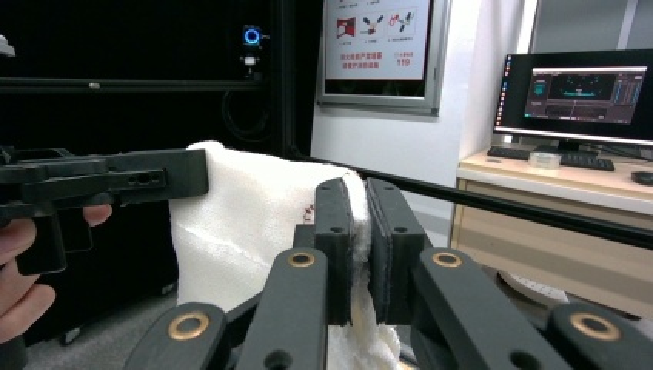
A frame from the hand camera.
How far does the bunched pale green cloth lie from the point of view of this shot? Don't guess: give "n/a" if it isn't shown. n/a
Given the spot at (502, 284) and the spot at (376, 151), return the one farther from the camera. the spot at (502, 284)
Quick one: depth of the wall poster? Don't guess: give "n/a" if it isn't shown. about 142 cm
